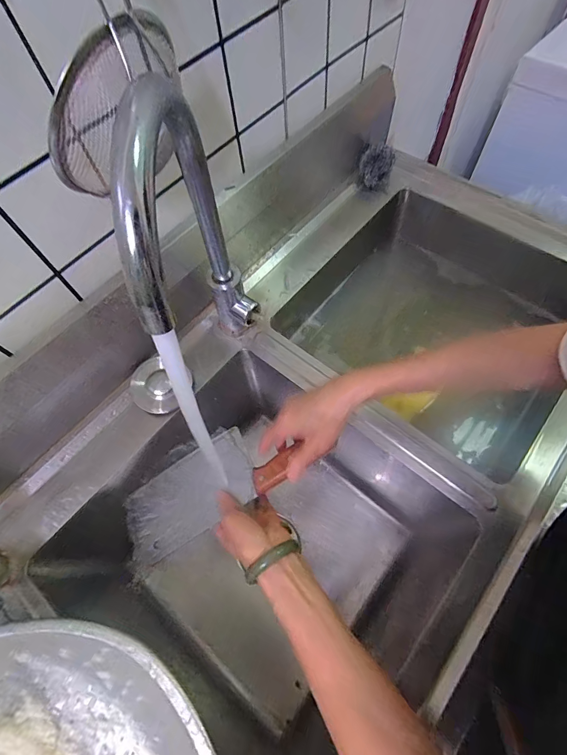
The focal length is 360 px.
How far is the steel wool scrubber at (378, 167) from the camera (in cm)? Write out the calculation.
Opposite edges: (376, 144), (376, 191)
Actual size: about 9.0 cm
Size in pixels = 191 - 144 = 47 px
Depth = focal length * actual size / size in pixels = 360 * 9.0 / 47 = 68.9 cm
